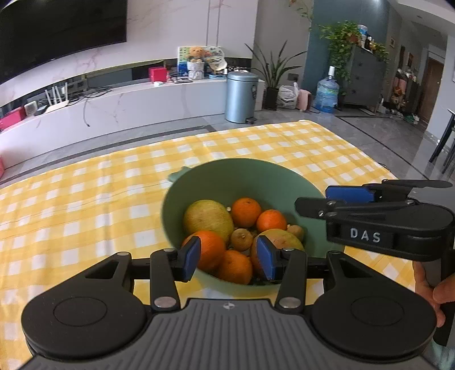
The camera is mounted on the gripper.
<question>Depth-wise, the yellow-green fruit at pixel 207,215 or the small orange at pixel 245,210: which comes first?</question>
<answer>The yellow-green fruit.</answer>
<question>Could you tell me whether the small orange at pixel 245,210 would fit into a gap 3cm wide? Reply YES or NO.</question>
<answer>NO.</answer>
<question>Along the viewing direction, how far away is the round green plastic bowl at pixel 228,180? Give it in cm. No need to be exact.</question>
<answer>Approx. 31cm.</answer>
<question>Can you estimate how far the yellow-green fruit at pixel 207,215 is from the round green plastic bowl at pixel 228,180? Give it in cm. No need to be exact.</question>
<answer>Approx. 8cm.</answer>
